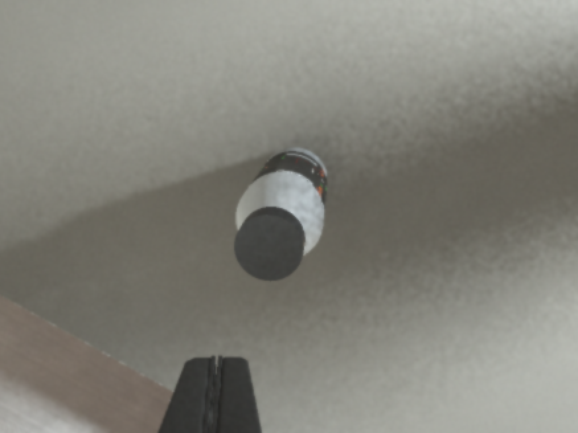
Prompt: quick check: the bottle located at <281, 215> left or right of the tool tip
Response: Right.

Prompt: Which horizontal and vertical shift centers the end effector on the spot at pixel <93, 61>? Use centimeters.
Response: 10.0 cm to the left; 3.0 cm up.

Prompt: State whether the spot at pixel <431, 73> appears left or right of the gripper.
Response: Right.

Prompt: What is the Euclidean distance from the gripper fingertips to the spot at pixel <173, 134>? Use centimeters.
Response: Roughly 25.1 cm.

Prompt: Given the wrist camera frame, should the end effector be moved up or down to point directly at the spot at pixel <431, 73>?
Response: Up.

